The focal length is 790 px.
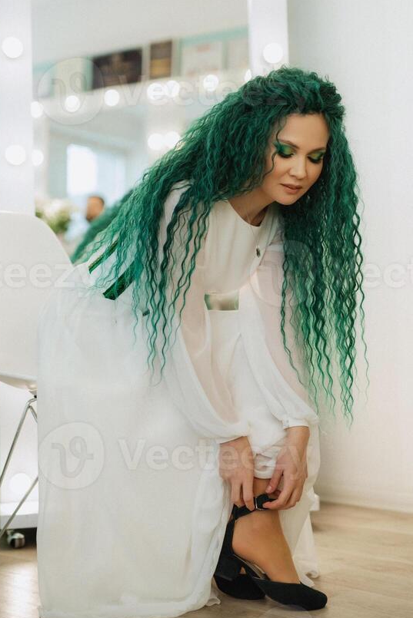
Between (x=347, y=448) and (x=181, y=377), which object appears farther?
(x=347, y=448)

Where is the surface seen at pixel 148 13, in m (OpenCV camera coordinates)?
(-0.21, -1.09, 2.88)

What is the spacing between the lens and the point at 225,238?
5.30 ft

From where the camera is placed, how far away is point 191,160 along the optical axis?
5.13ft

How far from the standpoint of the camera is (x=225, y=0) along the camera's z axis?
8.82 feet

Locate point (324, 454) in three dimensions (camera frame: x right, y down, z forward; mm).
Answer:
(381, 467, 2562)

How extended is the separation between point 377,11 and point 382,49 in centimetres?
13

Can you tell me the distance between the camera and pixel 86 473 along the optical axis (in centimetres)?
152

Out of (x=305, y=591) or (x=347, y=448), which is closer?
(x=305, y=591)

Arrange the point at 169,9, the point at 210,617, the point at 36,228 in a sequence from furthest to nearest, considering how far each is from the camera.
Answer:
the point at 169,9 → the point at 36,228 → the point at 210,617

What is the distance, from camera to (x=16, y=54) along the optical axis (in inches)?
90.6

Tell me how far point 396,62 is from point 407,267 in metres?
0.63

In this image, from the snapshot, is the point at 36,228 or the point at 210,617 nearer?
the point at 210,617

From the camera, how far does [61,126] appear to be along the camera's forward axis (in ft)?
9.56

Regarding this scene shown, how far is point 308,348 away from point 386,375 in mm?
813

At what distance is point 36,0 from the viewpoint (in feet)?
8.71

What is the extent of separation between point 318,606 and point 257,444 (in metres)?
0.32

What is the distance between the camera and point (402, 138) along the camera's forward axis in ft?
7.80

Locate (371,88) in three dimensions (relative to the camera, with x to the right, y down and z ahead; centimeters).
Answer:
(51, -69, 244)

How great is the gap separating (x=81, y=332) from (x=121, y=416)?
19 cm

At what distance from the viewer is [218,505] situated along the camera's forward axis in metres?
1.54

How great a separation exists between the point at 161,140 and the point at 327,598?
1.81 metres

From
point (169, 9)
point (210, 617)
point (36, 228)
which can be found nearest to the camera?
point (210, 617)
